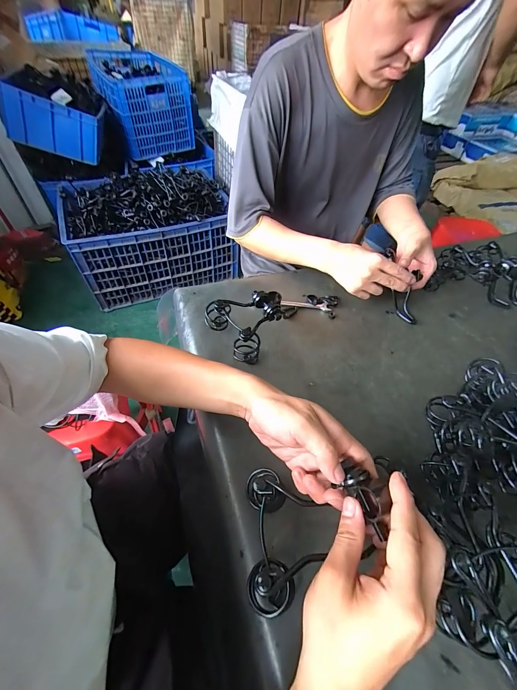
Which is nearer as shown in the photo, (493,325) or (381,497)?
(381,497)

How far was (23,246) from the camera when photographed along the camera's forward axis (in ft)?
5.352

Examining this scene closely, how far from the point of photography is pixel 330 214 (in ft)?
2.420

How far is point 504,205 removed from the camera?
1876 millimetres

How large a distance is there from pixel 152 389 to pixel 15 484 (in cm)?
16.6

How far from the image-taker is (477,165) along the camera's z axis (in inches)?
79.33

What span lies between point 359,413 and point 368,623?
283 millimetres

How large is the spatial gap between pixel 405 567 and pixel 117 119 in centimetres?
231.3

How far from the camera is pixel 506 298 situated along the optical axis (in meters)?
0.629

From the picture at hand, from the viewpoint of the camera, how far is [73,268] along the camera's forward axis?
69.66 inches

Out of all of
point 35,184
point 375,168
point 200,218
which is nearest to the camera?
point 375,168

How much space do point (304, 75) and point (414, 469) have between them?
2.212ft

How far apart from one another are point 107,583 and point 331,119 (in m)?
0.861

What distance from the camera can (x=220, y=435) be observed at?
42.2 centimetres

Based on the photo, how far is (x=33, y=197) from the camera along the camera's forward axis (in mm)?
1631

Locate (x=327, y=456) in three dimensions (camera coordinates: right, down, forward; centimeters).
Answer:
(6.1, 10.0, 25.3)

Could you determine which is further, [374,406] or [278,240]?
[278,240]

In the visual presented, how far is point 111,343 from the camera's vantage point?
38.7 cm

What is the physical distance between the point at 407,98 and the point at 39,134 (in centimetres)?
170.1

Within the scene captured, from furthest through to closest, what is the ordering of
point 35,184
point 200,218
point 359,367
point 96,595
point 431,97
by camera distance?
point 35,184 > point 200,218 > point 431,97 > point 359,367 > point 96,595

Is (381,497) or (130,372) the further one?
(130,372)

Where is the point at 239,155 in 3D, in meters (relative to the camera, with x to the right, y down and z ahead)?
(-0.040, -0.400, 0.600)

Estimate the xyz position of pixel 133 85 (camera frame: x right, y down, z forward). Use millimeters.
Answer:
(-686, -1425, 1555)
